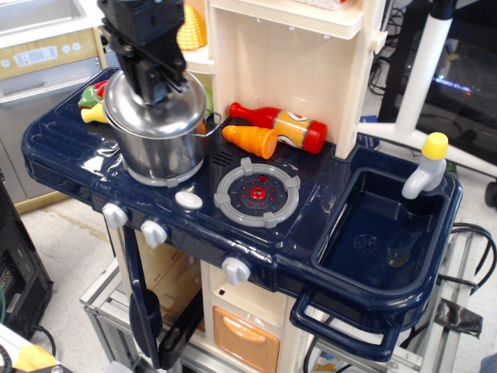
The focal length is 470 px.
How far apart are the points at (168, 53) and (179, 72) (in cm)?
1.7
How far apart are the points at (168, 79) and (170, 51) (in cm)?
2.3
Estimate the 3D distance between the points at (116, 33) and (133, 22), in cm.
5.2
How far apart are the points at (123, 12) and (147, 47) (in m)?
0.029
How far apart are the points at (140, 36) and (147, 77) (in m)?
0.034
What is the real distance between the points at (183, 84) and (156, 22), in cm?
4.9
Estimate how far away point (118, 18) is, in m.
0.351
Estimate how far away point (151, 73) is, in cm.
36.7
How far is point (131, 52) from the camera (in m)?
0.392
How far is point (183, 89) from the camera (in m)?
0.370
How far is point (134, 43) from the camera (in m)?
0.357
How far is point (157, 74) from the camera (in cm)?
37.2
